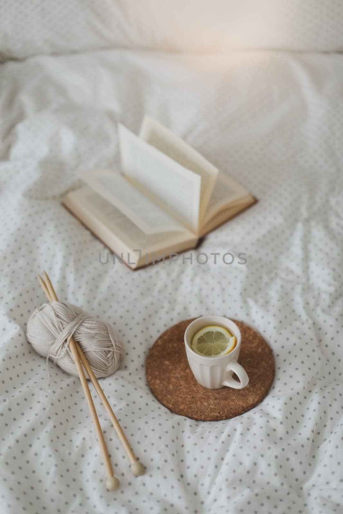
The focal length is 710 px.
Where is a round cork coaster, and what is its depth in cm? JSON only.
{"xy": [197, 396], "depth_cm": 98.4}
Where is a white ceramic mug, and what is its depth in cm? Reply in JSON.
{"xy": [216, 364], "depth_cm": 93.9}
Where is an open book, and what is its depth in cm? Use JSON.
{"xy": [156, 197], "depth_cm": 129.8}
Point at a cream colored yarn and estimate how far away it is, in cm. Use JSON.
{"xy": [82, 331], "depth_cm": 99.7}
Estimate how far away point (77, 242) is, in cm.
121.4
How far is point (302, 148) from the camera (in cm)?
138.1
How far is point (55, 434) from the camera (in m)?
0.929
